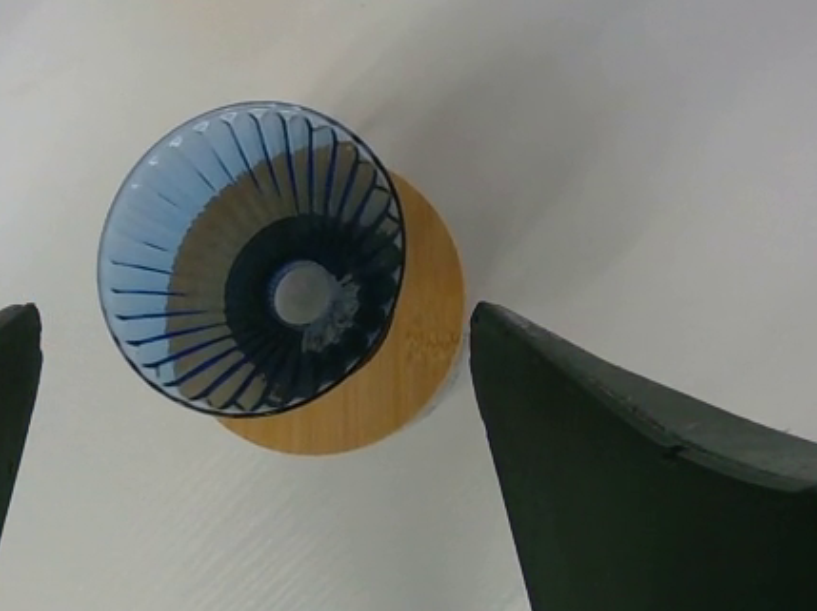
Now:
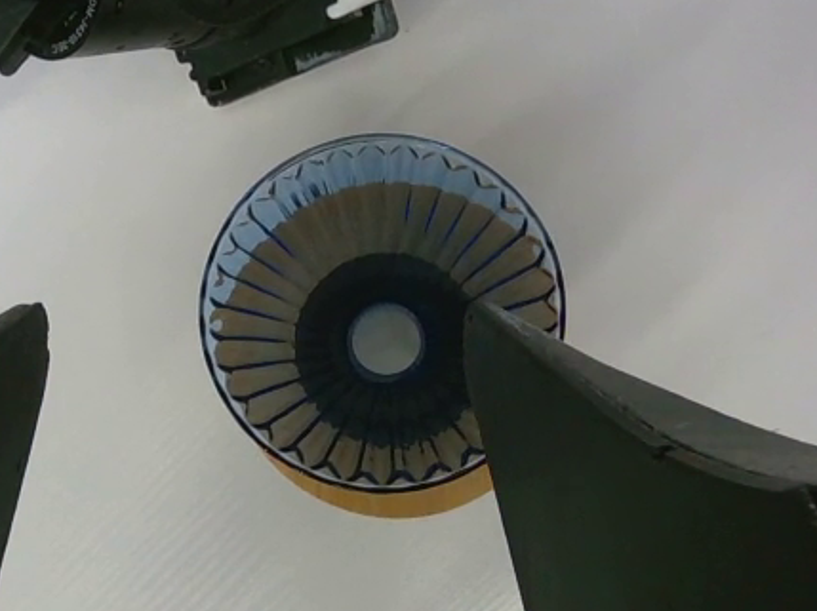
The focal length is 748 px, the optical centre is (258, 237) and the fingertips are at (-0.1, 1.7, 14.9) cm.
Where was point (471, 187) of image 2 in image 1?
[332, 144]
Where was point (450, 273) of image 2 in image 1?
[340, 217]
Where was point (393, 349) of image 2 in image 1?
[308, 300]
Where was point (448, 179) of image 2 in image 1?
[314, 140]
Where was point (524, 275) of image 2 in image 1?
[390, 202]
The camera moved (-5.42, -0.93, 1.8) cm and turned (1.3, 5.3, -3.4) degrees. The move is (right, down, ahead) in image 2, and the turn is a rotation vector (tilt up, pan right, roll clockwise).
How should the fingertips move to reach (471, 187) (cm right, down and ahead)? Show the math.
Match in image 1: (332, 144)
Lens distortion: small
Corrected for the turn = (332, 144) rotated by (-1.3, -5.3, 3.4) degrees = (267, 164)
Shift in x = 267 - 471 = -204 px
Pixels from centre = 267 - 258 = 9 px
Depth = (focal length · move right - pixels from centre · move ahead) / shift = (748 · (-5.42) - 9 · 1.8) / (-204) = (-4054.16 - 16.2) / (-204) = -4070.36 / (-204) = 20.0 cm
Right of the camera = (x - centre x) · depth / focal length = (471 - 258) · 20.0 / 748 = 5.7 cm
Down from the camera = (y - centre y) · depth / focal length = (187 - 237) · 20.0 / 748 = -1.3 cm
Offset = (right, down, depth) - fingertips = (5.7, -1.3, 20.0) - (-0.1, 1.7, 14.9) = (5.8, -3.0, 5.1) cm
Is that point where the fingertips would close? no
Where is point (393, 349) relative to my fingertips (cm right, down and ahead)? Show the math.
Match in image 1: (308, 300)
Lens distortion: small
Corrected for the turn = (308, 300) rotated by (-1.3, -5.3, 3.4) degrees = (234, 318)
Shift in x = 234 - 393 = -159 px
Pixels from centre = 234 - 258 = -24 px
Depth = (focal length · move right - pixels from centre · move ahead) / shift = (748 · (-5.42) - (-24) · 1.8) / (-159) = (-4054.16 - (-43.2)) / (-159) = -4010.96 / (-159) = 25.2 cm
Right of the camera = (x - centre x) · depth / focal length = (393 - 258) · 25.2 / 748 = 4.5 cm
Down from the camera = (y - centre y) · depth / focal length = (349 - 237) · 25.2 / 748 = 3.8 cm
Offset = (right, down, depth) - fingertips = (4.5, 3.8, 25.2) - (-0.1, 1.7, 14.9) = (4.6, 2.1, 10.3) cm
Is that point where the fingertips would close? no
